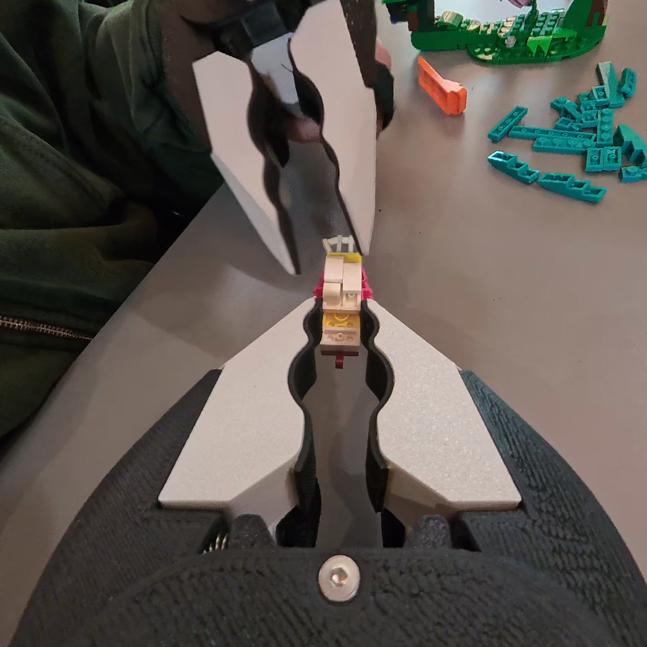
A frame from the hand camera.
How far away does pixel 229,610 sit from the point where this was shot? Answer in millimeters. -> About 47 millimetres.
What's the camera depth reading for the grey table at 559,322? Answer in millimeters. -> About 155 millimetres.
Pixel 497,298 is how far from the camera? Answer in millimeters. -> About 170 millimetres.
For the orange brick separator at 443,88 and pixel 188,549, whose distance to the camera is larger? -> The orange brick separator at 443,88.
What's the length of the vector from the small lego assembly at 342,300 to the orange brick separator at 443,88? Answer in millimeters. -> About 198 millimetres.
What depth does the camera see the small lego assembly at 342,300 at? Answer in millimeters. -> About 147 millimetres.
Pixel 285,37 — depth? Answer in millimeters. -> About 173 millimetres.
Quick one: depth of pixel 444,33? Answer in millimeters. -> About 291 millimetres.
